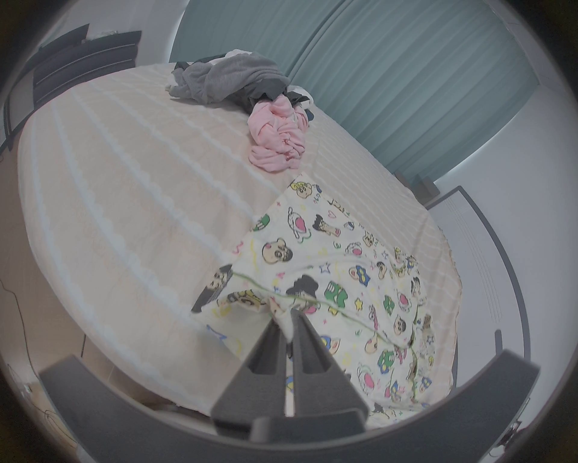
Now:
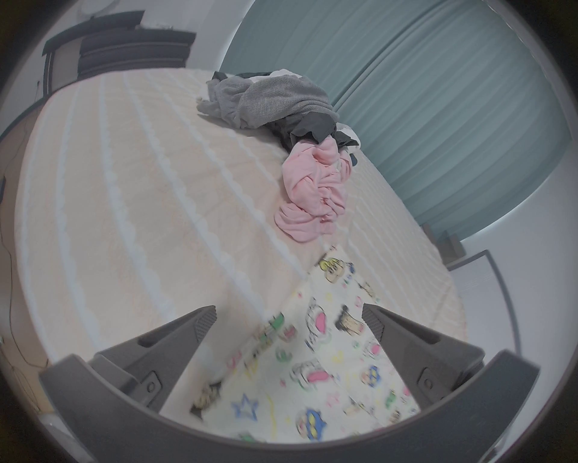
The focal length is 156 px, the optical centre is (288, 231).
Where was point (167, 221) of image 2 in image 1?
[171, 166]
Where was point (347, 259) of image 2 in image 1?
[313, 183]
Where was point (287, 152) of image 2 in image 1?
[250, 114]
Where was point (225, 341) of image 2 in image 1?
[228, 235]
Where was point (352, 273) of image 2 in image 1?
[320, 192]
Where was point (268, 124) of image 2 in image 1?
[230, 96]
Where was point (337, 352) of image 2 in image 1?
[320, 247]
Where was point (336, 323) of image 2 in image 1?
[313, 225]
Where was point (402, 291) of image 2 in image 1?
[374, 215]
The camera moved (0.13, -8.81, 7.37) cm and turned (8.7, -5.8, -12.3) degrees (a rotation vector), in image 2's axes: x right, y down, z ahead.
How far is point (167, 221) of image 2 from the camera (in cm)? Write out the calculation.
Same point in image 1: (171, 166)
Lens distortion: too large to triangulate
Estimated depth ≈ 14.8 cm
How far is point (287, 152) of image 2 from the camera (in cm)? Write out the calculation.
Same point in image 1: (250, 114)
Lens distortion: too large to triangulate
Estimated depth ≈ 36.8 cm
